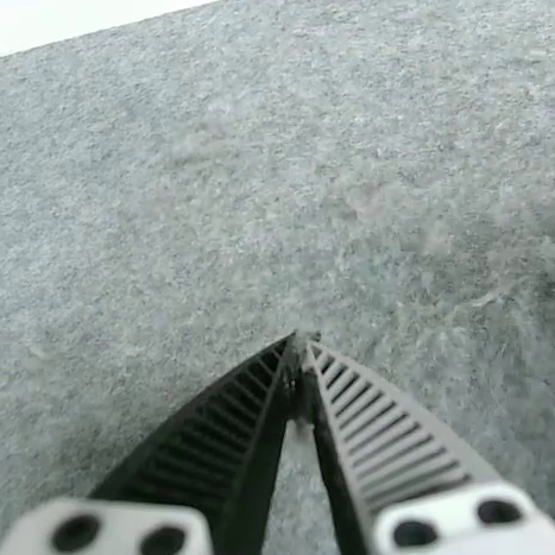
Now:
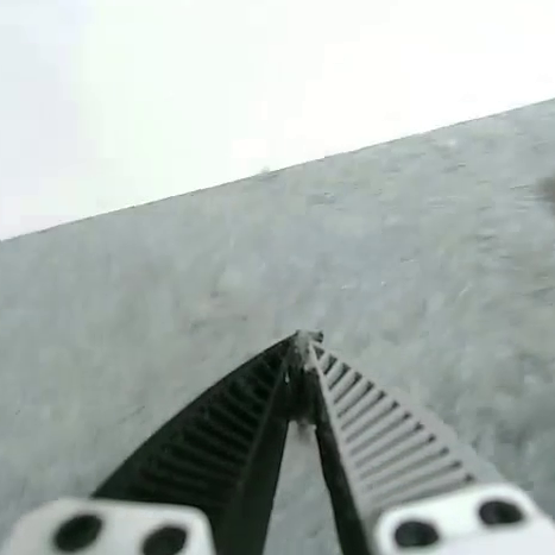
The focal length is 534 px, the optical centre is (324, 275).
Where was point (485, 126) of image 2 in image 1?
out of view
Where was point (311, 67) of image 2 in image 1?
out of view
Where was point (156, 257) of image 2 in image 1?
[130, 86]
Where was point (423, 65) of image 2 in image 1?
out of view
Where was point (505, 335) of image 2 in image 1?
[550, 176]
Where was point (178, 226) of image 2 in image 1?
[156, 51]
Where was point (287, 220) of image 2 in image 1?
[286, 43]
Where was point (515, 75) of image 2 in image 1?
out of view
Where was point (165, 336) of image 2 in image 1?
[142, 176]
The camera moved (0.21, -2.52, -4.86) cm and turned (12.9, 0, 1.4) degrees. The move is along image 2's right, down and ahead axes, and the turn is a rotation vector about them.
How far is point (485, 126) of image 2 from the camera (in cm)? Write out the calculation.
Match in image 1: out of view, so can't triangulate
Estimated depth ≈ 46.9 cm
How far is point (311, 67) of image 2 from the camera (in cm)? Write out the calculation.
Match in image 1: out of view, so can't triangulate
Estimated depth ≈ 43.9 cm
